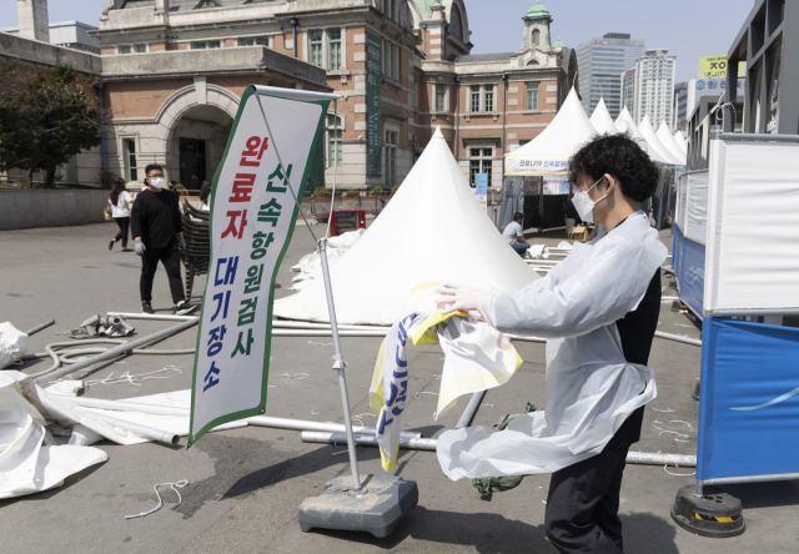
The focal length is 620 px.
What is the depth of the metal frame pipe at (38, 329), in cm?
720.7
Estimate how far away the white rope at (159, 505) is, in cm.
349.6
